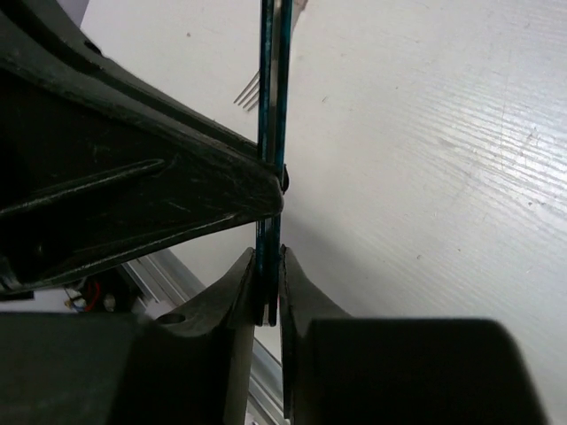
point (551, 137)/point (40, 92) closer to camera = point (40, 92)
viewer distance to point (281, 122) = 10.4 centimetres
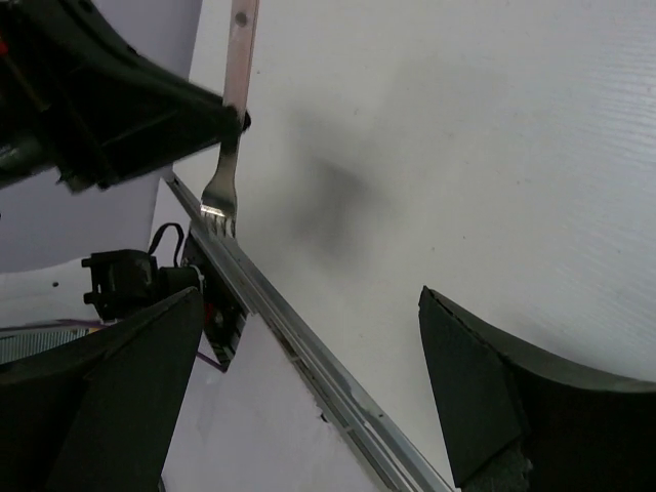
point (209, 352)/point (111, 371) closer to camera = point (111, 371)
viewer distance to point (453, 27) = 27.2 centimetres
